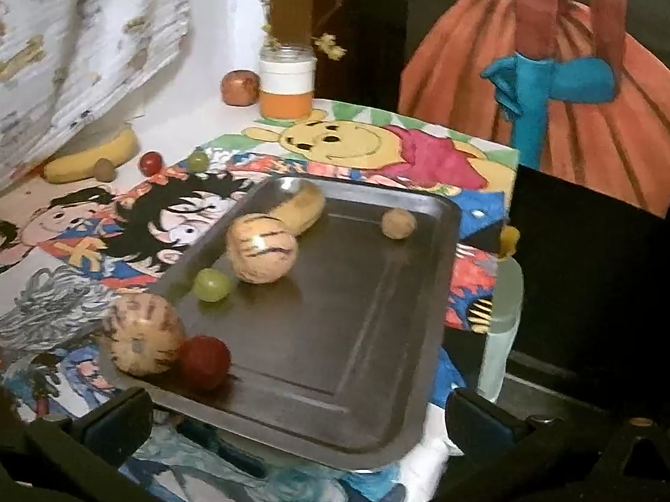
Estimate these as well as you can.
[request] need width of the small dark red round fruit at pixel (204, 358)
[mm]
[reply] It measures about 29 mm.
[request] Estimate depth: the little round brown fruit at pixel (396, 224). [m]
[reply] The depth is 0.371 m.
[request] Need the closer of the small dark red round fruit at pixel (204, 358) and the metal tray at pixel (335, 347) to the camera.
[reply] Looks like the small dark red round fruit.
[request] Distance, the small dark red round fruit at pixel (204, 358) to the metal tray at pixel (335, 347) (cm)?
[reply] I'd say 8.7 cm.
